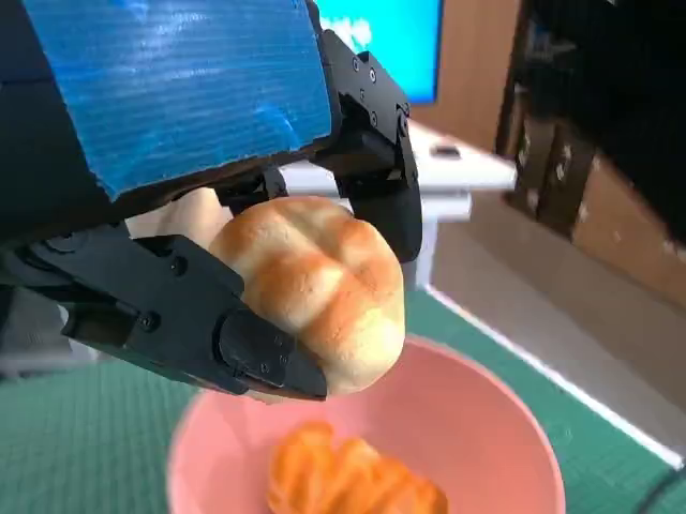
In the comparison between the orange bread seen at [354, 482] and point [490, 282], the closer to the camera is the orange bread seen at [354, 482].
Between the bowl seen at [487, 418] and point [102, 371], the one that comes first in depth is the bowl seen at [487, 418].
Point [465, 89] is at a depth of 120.4 in.
As for point [347, 297] and point [80, 134], the farther away is point [347, 297].
Out of point [346, 227] and point [560, 262], closest to the camera is point [346, 227].
